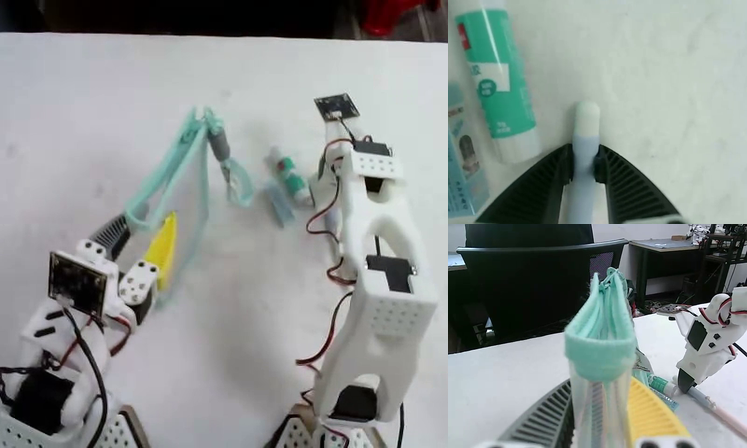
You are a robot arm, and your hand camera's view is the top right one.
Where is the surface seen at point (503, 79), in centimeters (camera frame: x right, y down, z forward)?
(-4.6, -1.6, 12.0)

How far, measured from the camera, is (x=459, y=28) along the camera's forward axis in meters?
0.115

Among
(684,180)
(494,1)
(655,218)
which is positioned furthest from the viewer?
(684,180)

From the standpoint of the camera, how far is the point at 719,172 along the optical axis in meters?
0.169

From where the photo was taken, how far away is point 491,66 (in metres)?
0.118

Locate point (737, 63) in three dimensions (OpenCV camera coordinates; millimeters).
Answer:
(84, -29, 152)

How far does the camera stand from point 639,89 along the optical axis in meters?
0.152

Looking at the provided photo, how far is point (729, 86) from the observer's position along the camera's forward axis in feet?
0.510

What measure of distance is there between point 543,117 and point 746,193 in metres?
0.150

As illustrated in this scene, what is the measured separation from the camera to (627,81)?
0.150 metres

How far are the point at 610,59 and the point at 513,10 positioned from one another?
2.32 inches

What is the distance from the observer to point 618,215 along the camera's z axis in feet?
0.282

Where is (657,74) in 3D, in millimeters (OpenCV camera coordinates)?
(36, -22, 150)

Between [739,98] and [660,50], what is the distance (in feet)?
0.198

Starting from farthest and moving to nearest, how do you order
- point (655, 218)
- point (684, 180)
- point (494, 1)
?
point (684, 180), point (494, 1), point (655, 218)

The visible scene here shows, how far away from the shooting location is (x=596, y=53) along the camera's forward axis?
145 millimetres

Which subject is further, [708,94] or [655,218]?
[708,94]

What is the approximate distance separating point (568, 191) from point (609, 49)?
0.086m

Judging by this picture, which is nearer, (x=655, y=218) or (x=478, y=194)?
(x=655, y=218)

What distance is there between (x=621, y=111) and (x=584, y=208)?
62 mm

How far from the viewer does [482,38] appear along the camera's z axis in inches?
4.51

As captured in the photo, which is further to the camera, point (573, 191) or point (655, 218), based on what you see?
point (573, 191)

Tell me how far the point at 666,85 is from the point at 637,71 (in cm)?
2.0
